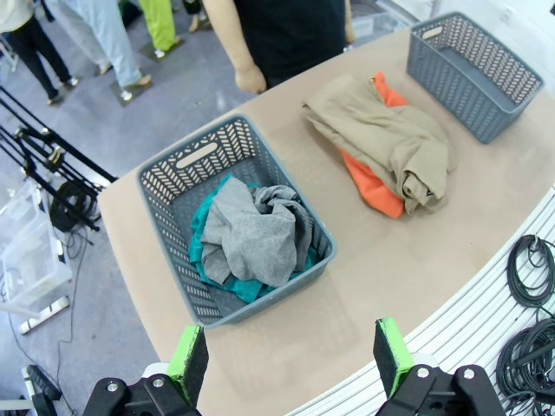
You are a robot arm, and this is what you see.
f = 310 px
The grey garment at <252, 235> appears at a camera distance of 42.8 centimetres.
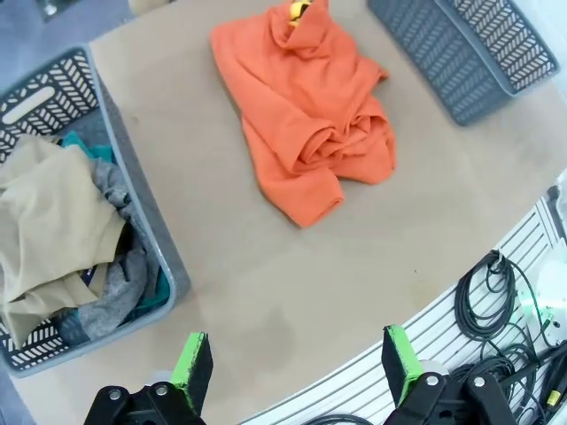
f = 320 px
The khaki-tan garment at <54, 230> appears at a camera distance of 20.9 centimetres.
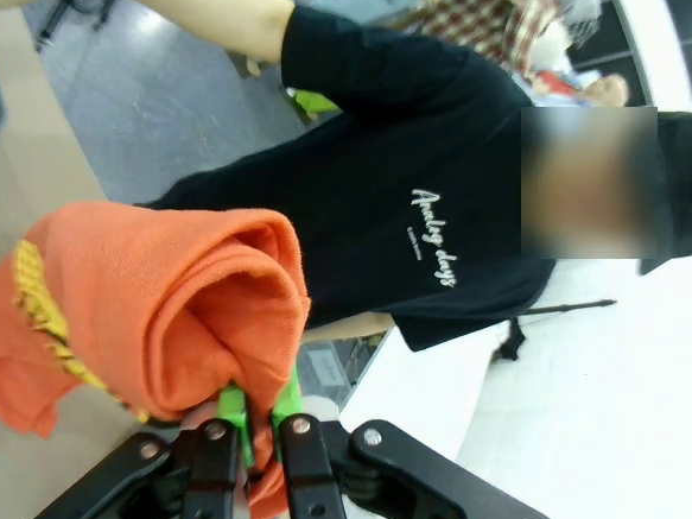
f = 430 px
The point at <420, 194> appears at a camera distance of 44.2 centimetres.
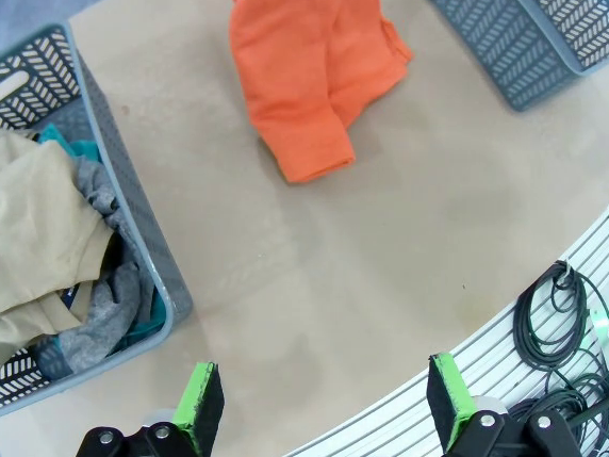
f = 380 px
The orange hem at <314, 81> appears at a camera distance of 34.2 centimetres.
